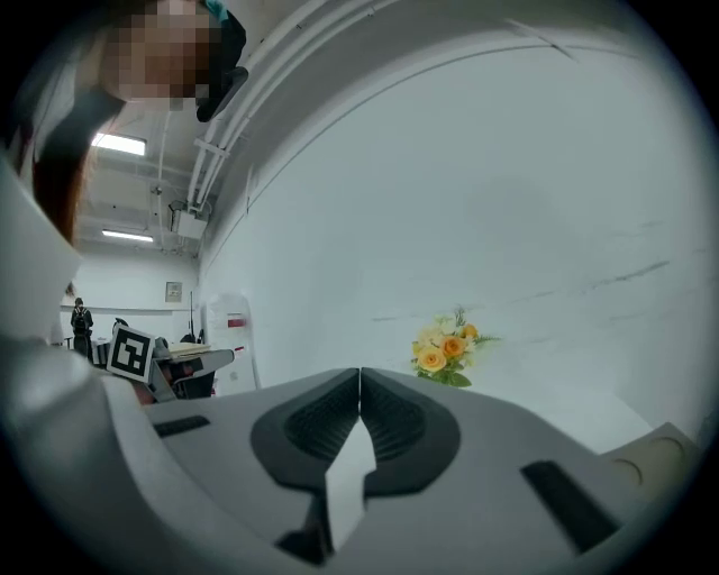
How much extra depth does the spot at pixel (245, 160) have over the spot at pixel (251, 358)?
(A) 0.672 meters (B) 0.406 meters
B
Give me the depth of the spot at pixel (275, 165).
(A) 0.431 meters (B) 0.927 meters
B
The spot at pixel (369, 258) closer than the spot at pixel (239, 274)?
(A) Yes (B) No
A
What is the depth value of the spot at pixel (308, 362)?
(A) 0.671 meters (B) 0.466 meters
A
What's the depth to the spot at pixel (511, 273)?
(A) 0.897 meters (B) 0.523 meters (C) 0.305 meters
C
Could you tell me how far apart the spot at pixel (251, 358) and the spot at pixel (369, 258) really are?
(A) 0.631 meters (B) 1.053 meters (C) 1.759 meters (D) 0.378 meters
B
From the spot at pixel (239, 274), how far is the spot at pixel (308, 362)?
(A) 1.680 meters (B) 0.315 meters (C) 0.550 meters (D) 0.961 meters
D
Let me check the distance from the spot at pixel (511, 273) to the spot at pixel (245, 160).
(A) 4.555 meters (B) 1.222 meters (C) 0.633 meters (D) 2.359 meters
D
